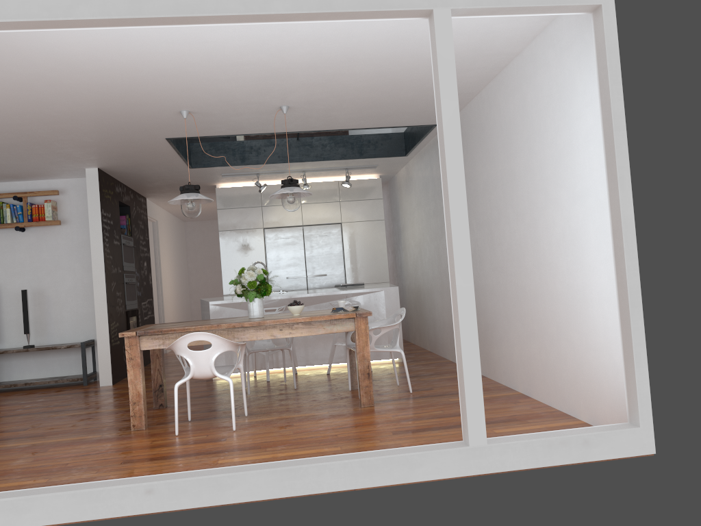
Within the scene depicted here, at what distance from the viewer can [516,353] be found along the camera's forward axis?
15.8 ft

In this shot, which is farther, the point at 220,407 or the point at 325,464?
the point at 220,407

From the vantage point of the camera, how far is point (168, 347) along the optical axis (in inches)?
170

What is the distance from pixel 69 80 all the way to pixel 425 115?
3127mm

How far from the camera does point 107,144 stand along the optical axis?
5968 millimetres

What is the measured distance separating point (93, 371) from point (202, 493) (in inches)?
207

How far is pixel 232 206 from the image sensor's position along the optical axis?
8660 mm

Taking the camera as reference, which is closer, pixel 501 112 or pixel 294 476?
pixel 294 476

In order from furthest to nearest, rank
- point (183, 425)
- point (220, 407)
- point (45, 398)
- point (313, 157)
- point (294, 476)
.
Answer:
point (313, 157), point (45, 398), point (220, 407), point (183, 425), point (294, 476)

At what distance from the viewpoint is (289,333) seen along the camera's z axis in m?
4.68

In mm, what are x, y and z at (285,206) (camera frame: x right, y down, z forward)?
(-543, -474, 5094)

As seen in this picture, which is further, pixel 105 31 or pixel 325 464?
pixel 105 31

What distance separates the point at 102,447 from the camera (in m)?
4.08

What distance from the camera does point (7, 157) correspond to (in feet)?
20.3

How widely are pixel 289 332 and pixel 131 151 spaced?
9.87ft

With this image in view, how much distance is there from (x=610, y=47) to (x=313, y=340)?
461cm

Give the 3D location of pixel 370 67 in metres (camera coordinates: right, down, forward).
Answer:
(0.15, -1.41, 4.38)

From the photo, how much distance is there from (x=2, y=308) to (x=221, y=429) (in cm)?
453

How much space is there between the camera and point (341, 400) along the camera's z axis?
5044 mm

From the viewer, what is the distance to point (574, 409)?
3.90 m

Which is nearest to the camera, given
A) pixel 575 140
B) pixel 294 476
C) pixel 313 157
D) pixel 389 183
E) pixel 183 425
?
pixel 294 476

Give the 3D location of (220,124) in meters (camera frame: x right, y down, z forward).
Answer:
(-1.20, -1.27, 5.59)

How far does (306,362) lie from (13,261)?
3.82m
